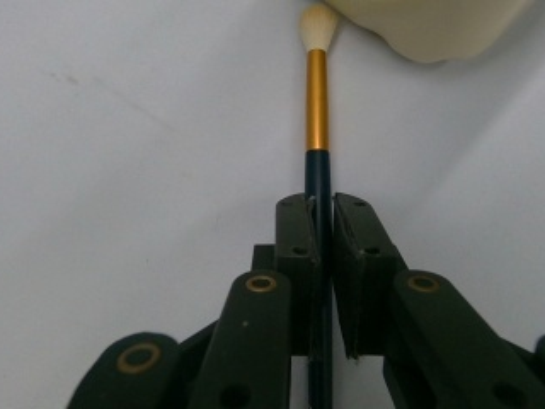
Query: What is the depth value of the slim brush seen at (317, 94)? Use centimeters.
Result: 11.8 centimeters
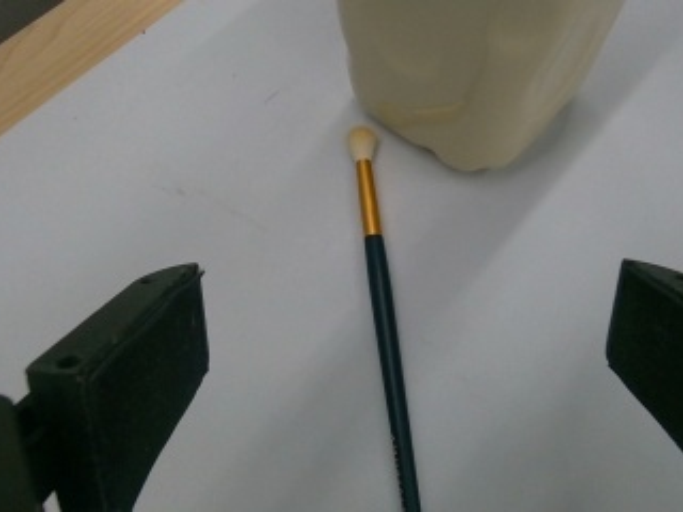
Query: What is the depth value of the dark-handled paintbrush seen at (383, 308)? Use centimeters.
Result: 16.7 centimeters
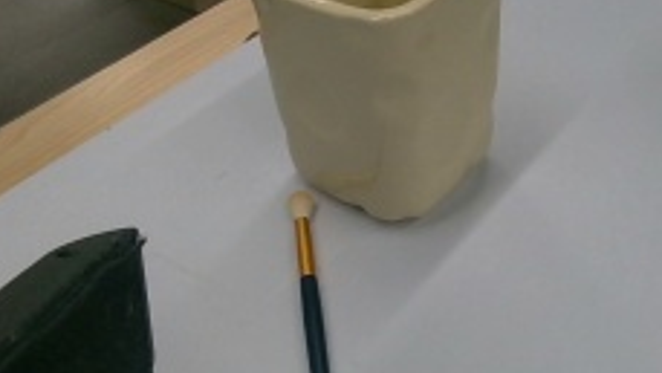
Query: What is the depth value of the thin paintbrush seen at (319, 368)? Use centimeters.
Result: 23.6 centimeters
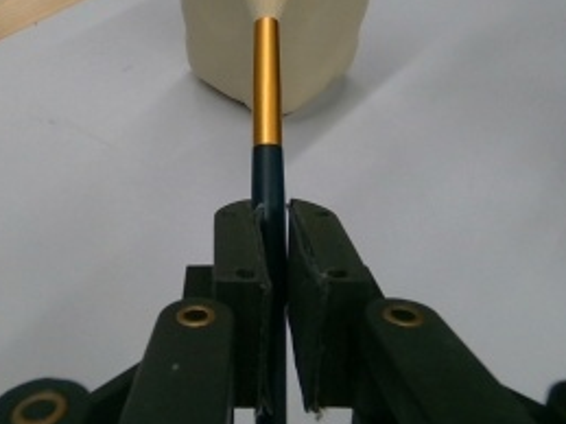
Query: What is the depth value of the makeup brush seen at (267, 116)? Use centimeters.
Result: 10.7 centimeters
